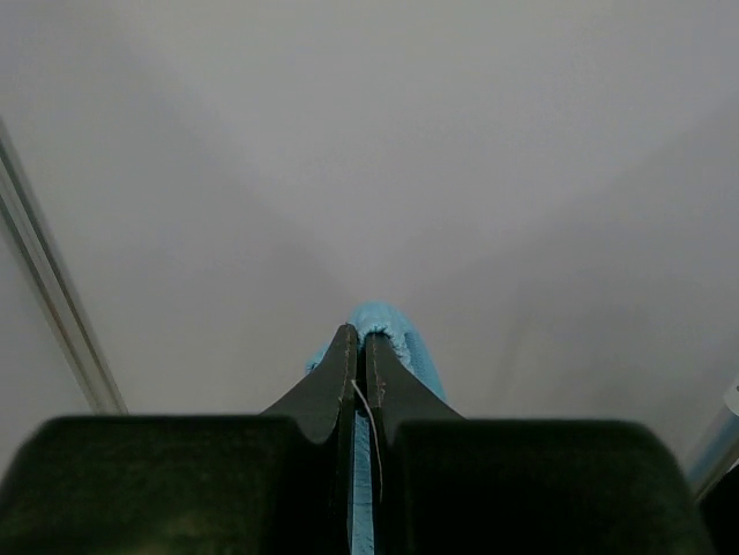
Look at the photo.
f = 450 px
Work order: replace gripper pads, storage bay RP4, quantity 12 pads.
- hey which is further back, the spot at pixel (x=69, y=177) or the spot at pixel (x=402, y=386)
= spot at pixel (x=69, y=177)
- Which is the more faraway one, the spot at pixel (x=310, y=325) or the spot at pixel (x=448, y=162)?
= spot at pixel (x=310, y=325)
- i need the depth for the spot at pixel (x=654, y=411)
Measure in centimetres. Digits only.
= 68.5
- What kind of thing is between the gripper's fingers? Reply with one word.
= Cloth
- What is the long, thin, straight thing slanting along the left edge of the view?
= A metallic-looking strip
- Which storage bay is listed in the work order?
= Bay RP4
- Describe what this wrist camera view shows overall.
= Two dark gripper fingers reach in from the bottom of the view and meet around a piece of light blue fabric. Behind them is a plain, pale grey surface with soft shadows, and a metallic-looking strip runs along the left side.
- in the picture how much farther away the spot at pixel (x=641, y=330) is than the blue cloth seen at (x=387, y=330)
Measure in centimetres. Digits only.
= 45.5
